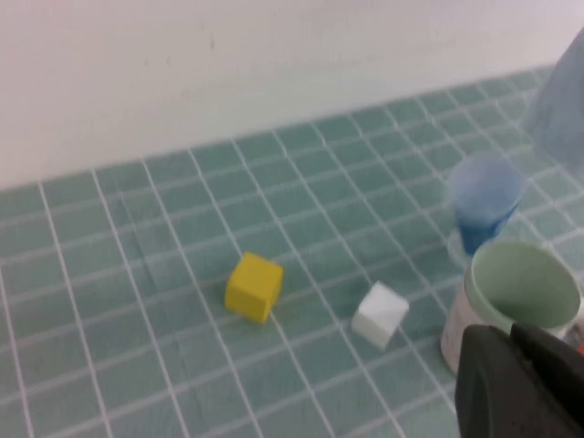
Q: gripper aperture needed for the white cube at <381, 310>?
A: 34 millimeters.
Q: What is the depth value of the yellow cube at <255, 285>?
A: 442 millimeters.
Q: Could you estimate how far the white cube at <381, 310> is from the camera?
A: 451 millimeters.
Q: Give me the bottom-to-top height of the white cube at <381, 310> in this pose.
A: 29 millimeters.
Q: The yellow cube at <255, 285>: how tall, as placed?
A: 37 millimeters.
